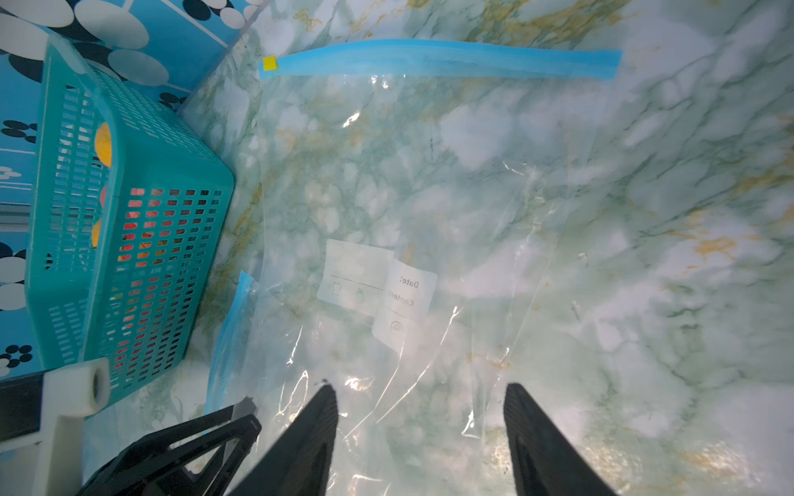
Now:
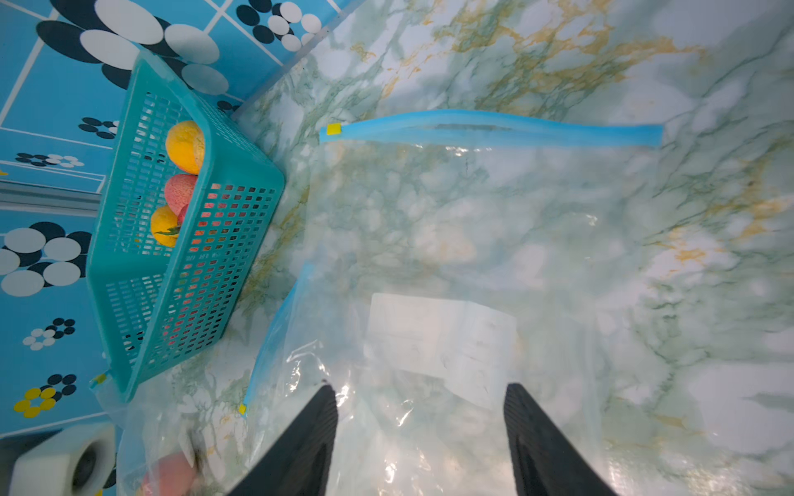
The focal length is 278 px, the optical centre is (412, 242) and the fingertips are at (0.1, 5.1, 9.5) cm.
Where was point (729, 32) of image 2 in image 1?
out of view
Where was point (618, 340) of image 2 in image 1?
[624, 357]
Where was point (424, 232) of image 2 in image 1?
[387, 231]
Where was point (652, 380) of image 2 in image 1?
[670, 407]
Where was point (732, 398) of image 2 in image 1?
[777, 430]
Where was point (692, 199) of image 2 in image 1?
[715, 172]
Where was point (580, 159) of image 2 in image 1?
[567, 129]
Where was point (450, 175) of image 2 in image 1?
[413, 161]
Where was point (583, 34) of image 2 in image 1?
out of view
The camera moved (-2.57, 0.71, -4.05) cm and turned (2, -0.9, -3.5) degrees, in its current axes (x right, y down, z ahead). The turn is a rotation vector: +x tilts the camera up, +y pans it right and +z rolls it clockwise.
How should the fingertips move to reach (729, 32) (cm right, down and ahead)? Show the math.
In image 1: out of view, so can't triangulate
Estimated depth: about 15.7 cm
Right of the camera: about 18.0 cm
Down from the camera: about -11.2 cm
From the fingertips = (right, down, depth) - fingertips = (18.0, -11.2, 15.7) - (0.1, 5.1, 9.5) = (17.9, -16.3, 6.2) cm
Is that point where the fingertips would close? no
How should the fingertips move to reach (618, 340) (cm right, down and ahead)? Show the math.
In image 1: (624, 357)
Lens distortion: small
Without the rotation = (624, 357) rotated by (-2, 0.9, 3.5) degrees = (627, 383)
Disparity in y = 383 - 340 = 43 px
Pixels from centre = 383 - 242 = 141 px
Depth = (focal length * move down - pixels from centre * move ahead) / disparity = (278 * 0.71 - 141 * (-4.05)) / 43 = (197.38 - (-571.05)) / 43 = 768.43 / 43 = 17.9 cm
Right of the camera: about 13.2 cm
Down from the camera: about 5.9 cm
From the fingertips = (right, down, depth) - fingertips = (13.2, 5.9, 17.9) - (0.1, 5.1, 9.5) = (13.1, 0.8, 8.4) cm
Is that point where the fingertips would close? no
